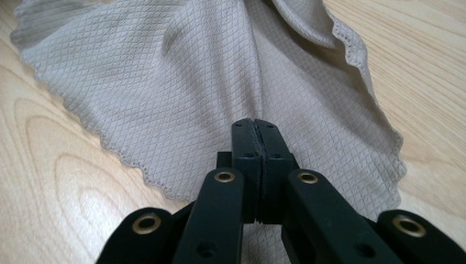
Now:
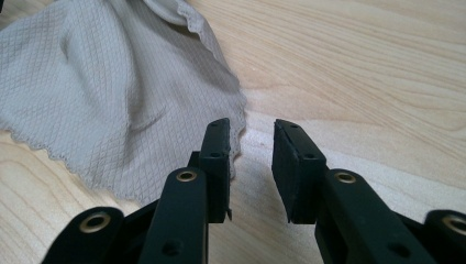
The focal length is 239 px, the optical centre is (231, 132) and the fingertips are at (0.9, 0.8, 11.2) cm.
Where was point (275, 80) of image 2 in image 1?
[432, 153]
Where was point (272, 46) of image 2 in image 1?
[425, 102]
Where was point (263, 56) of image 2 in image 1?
[414, 114]
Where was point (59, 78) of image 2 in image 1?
[156, 76]
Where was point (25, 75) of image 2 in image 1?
[119, 63]
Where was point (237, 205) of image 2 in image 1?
out of view
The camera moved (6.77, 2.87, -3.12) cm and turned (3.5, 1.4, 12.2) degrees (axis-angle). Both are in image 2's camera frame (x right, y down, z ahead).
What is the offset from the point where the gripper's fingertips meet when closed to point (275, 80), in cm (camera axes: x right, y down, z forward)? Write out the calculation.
In image 1: (432, 153)
Lens distortion: small
Without the rotation = (432, 153) rotated by (-3.5, -1.4, -12.2) degrees = (424, 125)
Parallax in x = 424 − 275 = 149 px
Pixels from centre = 424 − 231 = 193 px
Depth = (focal length × move right − pixels from centre × move ahead) / parallax = (239 × 6.77 − 193 × (-3.12)) / 149 = (1618.03 − (-602.16)) / 149 = 2220.19 / 149 = 14.9 cm
Right of the camera = (x − centre x) × depth / focal length = (275 − 231) × 14.9 / 239 = 2.7 cm
Down from the camera = (y − centre y) × depth / focal length = (80 − 132) × 14.9 / 239 = -3.2 cm
From the fingertips = (right, down, depth) − fingertips = (2.7, -3.2, 14.9) − (0.9, 0.8, 11.2) = (1.8, -4.0, 3.7) cm
Would the fingertips close on that exact spot? no
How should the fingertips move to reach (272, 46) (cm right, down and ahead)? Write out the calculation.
In image 1: (425, 102)
Lens distortion: small
Without the rotation = (425, 102) rotated by (-3.5, -1.4, -12.2) degrees = (405, 79)
Parallax in x = 405 − 272 = 133 px
Pixels from centre = 405 − 231 = 174 px
Depth = (focal length × move right − pixels from centre × move ahead) / parallax = (239 × 6.77 − 174 × (-3.12)) / 133 = (1618.03 − (-542.88)) / 133 = 2160.91 / 133 = 16.2 cm
Right of the camera = (x − centre x) × depth / focal length = (272 − 231) × 16.2 / 239 = 2.8 cm
Down from the camera = (y − centre y) × depth / focal length = (46 − 132) × 16.2 / 239 = -5.8 cm
From the fingertips = (right, down, depth) − fingertips = (2.8, -5.8, 16.2) − (0.9, 0.8, 11.2) = (1.9, -6.6, 5.0) cm
Would the fingertips close on that exact spot? no
